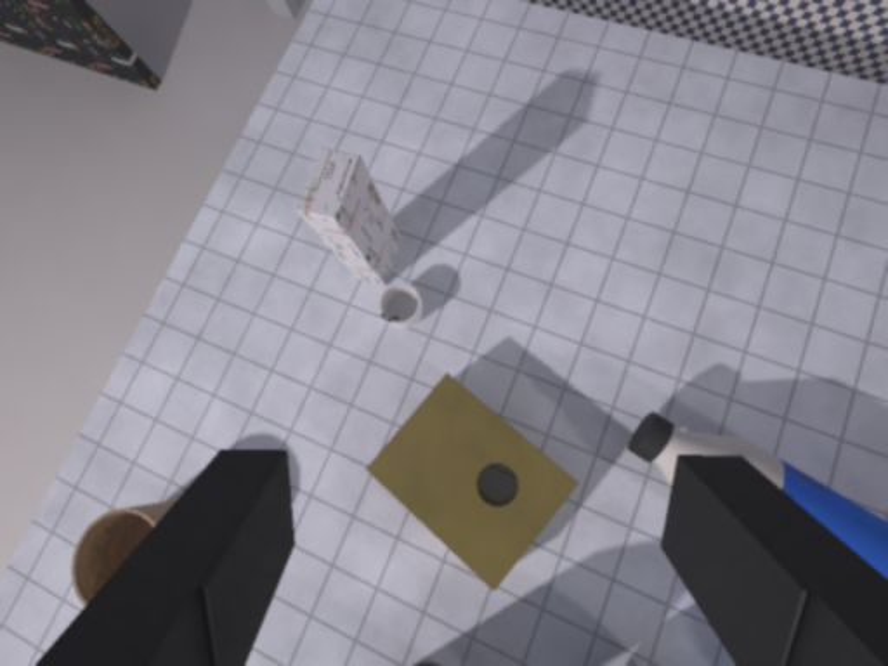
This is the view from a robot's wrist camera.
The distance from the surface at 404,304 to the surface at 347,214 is 10.8 cm.
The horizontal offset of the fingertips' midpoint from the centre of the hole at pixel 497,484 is 1.8 cm.
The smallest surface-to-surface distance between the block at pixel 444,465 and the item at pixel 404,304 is 4.9 cm.
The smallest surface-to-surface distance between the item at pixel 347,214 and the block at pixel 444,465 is 9.2 cm.
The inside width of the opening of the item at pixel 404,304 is 2.9 cm.
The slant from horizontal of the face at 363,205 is 90°.
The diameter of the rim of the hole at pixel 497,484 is 2.7 cm.
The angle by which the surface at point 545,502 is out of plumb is 90°.
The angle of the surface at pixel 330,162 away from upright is 90°.
